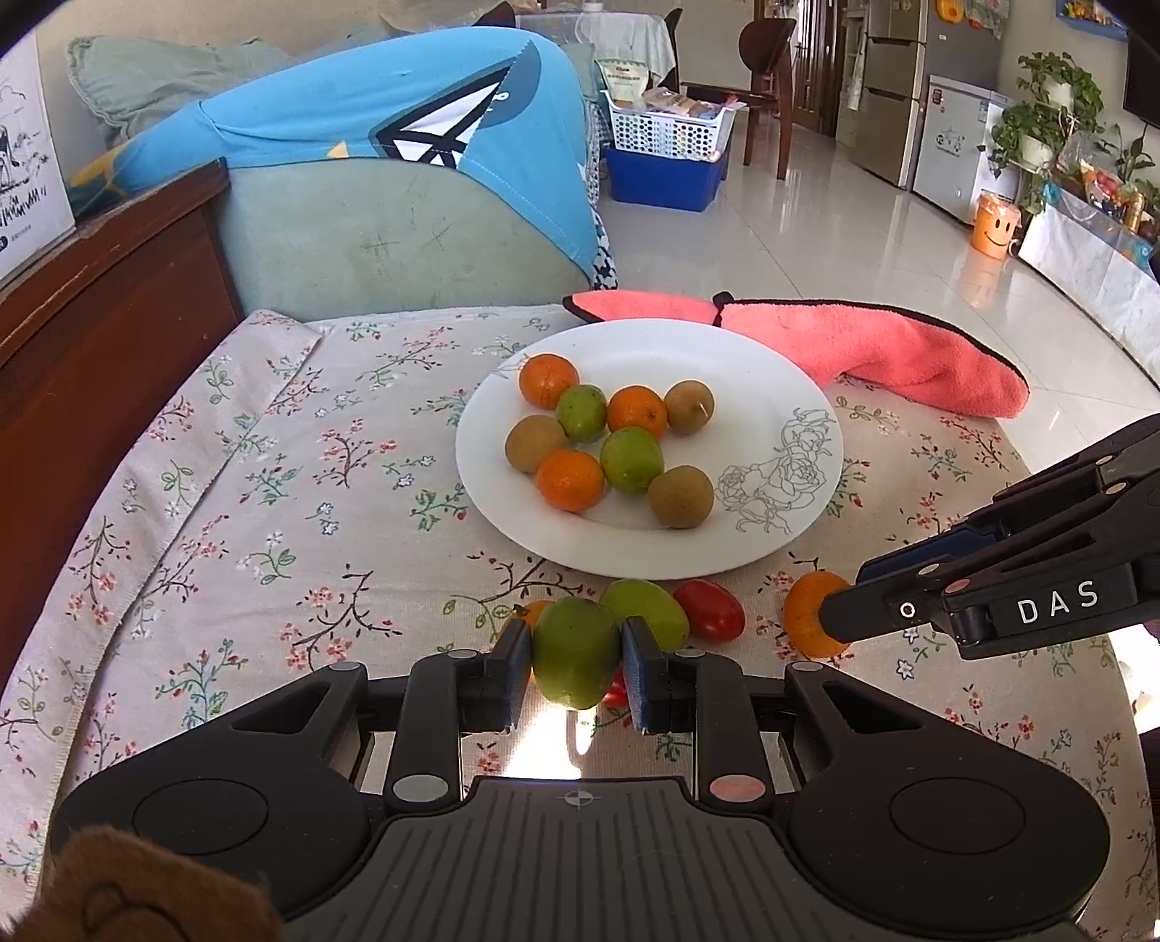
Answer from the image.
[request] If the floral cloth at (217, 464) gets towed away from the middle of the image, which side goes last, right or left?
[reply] Right
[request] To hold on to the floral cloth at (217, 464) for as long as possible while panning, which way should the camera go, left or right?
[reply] Left
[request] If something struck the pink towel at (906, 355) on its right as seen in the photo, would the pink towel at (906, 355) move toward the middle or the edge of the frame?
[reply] The middle
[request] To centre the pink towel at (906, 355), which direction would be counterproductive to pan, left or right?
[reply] Left
